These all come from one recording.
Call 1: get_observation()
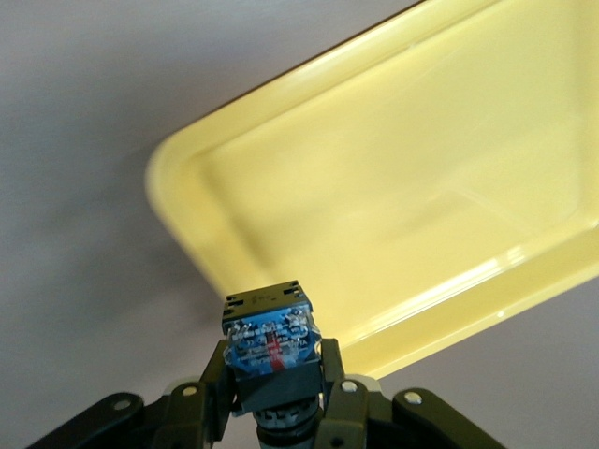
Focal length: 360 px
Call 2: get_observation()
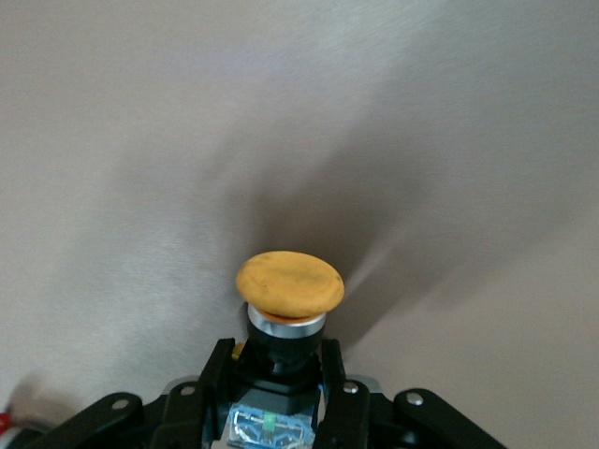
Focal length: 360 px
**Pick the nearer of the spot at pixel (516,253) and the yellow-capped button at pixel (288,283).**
From the camera's viewpoint, the closer of the spot at pixel (516,253) and the yellow-capped button at pixel (288,283) is the yellow-capped button at pixel (288,283).

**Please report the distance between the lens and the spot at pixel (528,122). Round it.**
The depth of the spot at pixel (528,122) is 14 cm.

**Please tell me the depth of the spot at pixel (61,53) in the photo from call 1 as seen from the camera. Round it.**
From where the picture was taken, the spot at pixel (61,53) in the photo from call 1 is about 19 cm away.

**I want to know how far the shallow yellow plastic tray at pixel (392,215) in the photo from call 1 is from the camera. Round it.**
Relative to the camera, the shallow yellow plastic tray at pixel (392,215) in the photo from call 1 sits at a depth of 28 cm.

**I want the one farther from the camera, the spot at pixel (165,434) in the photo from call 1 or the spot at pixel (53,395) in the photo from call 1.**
Between the spot at pixel (165,434) in the photo from call 1 and the spot at pixel (53,395) in the photo from call 1, the one lying at greater depth is the spot at pixel (53,395) in the photo from call 1.

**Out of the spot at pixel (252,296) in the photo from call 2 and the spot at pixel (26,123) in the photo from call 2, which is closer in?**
Depth-wise, of the spot at pixel (252,296) in the photo from call 2 and the spot at pixel (26,123) in the photo from call 2, the nearer is the spot at pixel (252,296) in the photo from call 2.

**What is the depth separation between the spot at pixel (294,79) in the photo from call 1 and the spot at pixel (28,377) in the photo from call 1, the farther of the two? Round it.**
The range offset of the spot at pixel (28,377) in the photo from call 1 beyond the spot at pixel (294,79) in the photo from call 1 is 9 cm.

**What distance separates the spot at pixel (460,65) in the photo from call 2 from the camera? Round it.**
The spot at pixel (460,65) in the photo from call 2 lies at roughly 13 cm from the camera.

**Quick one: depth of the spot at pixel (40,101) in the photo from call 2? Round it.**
From where the picture was taken, the spot at pixel (40,101) in the photo from call 2 is about 14 cm away.

